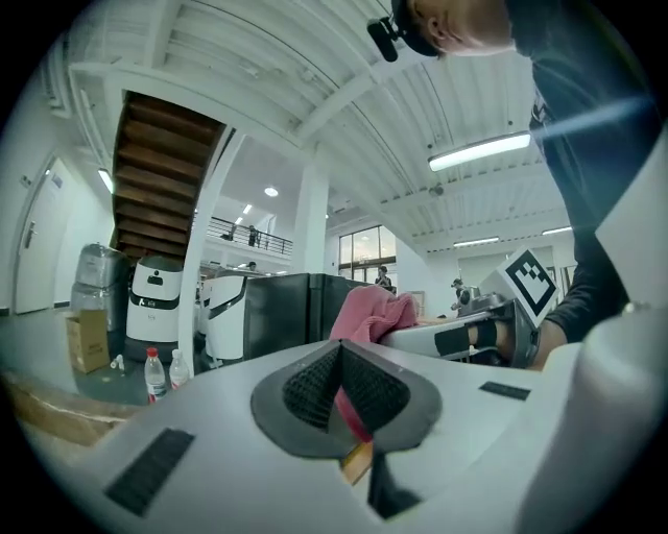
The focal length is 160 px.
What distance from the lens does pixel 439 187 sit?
5.742 feet

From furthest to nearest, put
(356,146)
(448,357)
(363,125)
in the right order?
(356,146) → (363,125) → (448,357)

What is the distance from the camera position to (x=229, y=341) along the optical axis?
1156mm

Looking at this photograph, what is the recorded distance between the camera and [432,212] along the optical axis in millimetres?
2948

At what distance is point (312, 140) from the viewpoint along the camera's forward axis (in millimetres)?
1593

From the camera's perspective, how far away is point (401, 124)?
131.0 cm

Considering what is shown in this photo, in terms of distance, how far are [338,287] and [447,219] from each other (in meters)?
3.933

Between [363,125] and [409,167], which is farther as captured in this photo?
[409,167]

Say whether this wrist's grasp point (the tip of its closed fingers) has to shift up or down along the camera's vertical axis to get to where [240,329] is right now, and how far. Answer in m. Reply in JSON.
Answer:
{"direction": "down", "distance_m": 0.554}

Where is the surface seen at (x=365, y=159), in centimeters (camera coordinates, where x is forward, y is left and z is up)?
(186.6, -36.6, 138.6)

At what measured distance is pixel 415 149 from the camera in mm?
1602

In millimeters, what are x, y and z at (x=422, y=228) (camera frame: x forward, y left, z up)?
(3738, -2152, 877)

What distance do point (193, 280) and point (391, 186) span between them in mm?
2762

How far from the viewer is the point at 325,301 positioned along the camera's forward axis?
11.50 inches

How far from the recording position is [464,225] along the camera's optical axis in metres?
3.306

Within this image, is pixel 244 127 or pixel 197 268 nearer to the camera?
pixel 197 268

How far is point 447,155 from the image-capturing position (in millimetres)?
1266

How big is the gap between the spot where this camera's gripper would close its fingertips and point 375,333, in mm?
35

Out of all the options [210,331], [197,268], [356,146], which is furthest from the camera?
[356,146]

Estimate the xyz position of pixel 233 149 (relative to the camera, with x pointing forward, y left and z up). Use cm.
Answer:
(111.2, 96.9, 104.9)

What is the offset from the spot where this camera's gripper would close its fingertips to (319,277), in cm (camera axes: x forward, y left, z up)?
(18.9, 4.3, 2.5)

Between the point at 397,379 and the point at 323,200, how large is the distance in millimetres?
1702

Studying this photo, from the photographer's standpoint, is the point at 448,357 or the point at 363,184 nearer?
the point at 448,357

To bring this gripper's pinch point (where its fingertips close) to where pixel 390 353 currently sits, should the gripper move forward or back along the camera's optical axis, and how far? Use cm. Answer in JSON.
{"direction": "back", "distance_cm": 2.6}

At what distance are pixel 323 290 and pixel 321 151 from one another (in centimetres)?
196.0

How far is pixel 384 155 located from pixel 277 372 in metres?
2.336

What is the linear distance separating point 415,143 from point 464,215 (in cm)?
233.9
